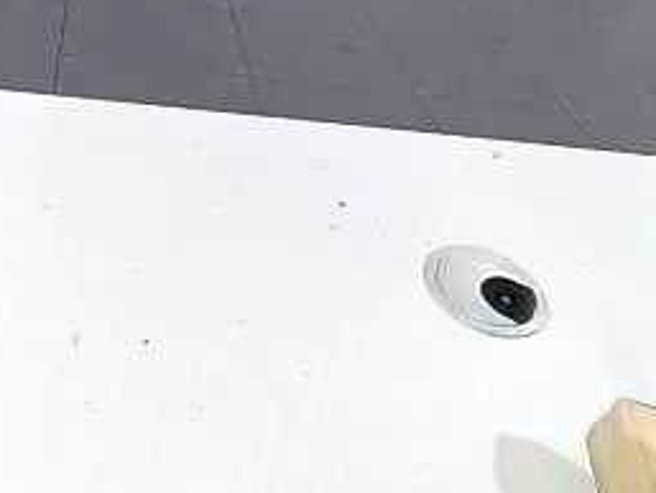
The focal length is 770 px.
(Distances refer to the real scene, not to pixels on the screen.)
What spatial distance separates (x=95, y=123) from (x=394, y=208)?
0.555 ft

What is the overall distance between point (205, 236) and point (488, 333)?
0.140m

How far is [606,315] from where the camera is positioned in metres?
0.392

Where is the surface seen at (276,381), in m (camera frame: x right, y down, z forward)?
(-0.020, 0.052, 0.307)

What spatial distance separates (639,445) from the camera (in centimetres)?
29.2

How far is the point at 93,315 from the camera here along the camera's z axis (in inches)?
12.27

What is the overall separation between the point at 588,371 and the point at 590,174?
0.199 meters

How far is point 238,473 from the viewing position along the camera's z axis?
10.64 inches

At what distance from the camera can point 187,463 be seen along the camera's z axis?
269mm

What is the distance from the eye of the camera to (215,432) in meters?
0.282

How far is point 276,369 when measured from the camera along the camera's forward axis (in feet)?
1.024

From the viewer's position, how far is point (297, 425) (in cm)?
29.2

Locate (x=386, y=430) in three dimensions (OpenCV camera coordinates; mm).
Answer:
(23, 69, 301)

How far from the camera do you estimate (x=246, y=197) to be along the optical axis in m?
0.397

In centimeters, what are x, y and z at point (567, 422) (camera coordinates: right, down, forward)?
(10.0, 7.3, 32.6)
